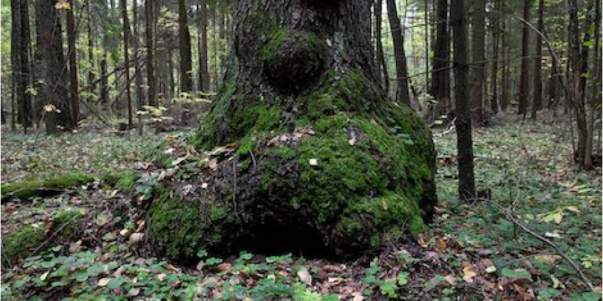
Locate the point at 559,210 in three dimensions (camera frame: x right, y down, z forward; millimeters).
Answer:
(1917, 443, 3297)

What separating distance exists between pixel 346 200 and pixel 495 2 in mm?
18985

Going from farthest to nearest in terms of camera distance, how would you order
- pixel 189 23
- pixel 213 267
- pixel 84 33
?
pixel 84 33, pixel 189 23, pixel 213 267

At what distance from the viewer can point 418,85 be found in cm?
2847

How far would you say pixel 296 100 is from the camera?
15.8 feet

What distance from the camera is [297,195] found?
4.02 metres

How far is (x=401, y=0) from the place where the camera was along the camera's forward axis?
31781 millimetres

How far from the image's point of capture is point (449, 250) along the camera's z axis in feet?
12.4

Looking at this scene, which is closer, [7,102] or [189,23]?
[189,23]

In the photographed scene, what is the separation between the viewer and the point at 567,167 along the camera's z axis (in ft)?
26.5

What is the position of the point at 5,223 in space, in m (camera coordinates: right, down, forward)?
(-3.36, 0.83, 5.04)

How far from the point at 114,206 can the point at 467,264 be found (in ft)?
12.2

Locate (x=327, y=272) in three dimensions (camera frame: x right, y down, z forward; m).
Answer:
(0.22, 1.03, 3.71)

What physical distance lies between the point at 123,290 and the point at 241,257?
985 mm

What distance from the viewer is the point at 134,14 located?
16.3m

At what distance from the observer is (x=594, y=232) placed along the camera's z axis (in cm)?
440

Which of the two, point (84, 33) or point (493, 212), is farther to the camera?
point (84, 33)

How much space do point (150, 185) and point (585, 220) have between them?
15.3ft

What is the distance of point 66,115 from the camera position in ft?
47.0

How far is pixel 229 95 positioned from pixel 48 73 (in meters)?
10.0

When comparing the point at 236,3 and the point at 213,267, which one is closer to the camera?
the point at 213,267

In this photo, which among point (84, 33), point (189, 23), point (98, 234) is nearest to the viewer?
point (98, 234)

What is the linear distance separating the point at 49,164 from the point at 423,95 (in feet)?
39.4
